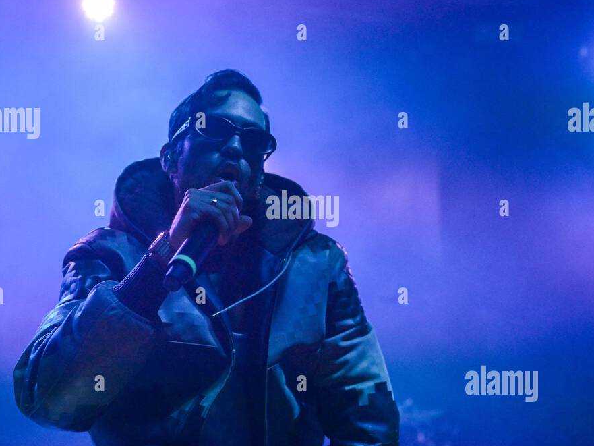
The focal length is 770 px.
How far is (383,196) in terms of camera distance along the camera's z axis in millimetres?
3069

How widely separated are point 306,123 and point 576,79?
112 cm

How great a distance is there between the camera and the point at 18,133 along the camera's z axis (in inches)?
120

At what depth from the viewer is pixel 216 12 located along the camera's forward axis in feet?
10.2

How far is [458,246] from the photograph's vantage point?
10.1ft

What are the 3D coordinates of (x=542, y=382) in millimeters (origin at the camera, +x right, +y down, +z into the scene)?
(982, 639, 3047)

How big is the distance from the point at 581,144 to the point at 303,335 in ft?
4.47

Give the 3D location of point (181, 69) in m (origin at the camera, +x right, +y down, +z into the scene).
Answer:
(-0.46, -0.61, 3.06)

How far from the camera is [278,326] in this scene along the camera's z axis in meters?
2.97

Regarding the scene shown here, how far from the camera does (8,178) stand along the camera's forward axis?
304 centimetres

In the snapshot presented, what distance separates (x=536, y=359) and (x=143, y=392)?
1548mm

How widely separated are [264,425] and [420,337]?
70 cm

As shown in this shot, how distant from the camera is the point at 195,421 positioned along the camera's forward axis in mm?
2897

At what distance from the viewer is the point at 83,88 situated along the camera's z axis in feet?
10.0

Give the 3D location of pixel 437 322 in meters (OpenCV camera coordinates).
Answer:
(0.56, 0.40, 3.03)

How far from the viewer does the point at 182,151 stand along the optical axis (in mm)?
3024

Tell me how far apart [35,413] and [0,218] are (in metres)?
0.77

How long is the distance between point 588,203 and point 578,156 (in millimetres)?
195
